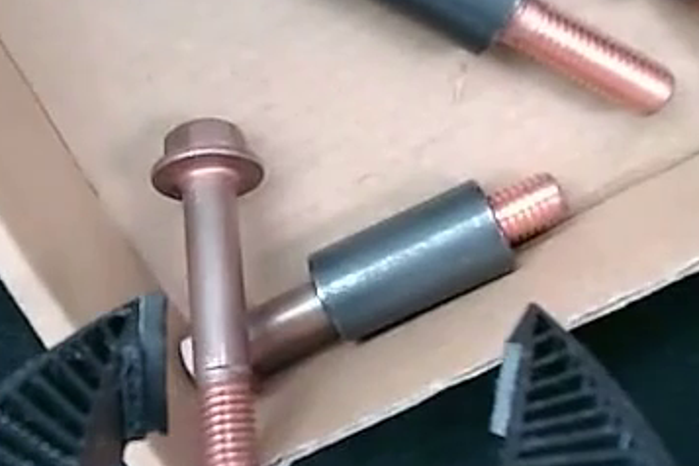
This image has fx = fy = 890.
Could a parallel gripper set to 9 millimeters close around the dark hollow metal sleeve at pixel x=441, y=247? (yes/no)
no
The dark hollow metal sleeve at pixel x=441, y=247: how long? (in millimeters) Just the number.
37
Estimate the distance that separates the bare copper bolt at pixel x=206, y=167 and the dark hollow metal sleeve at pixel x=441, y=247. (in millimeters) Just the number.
48
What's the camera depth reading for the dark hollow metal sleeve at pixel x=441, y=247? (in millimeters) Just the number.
172
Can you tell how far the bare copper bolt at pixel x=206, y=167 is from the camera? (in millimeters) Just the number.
166
